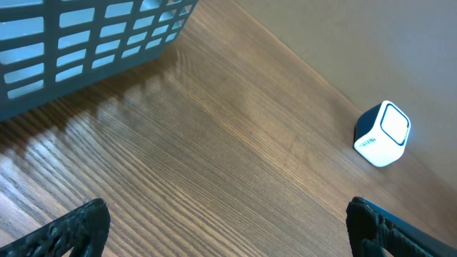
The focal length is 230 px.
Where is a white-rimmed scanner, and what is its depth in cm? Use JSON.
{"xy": [383, 127], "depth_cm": 48.5}
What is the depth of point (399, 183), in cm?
53.4
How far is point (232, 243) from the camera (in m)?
0.26
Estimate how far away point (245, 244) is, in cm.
27.1
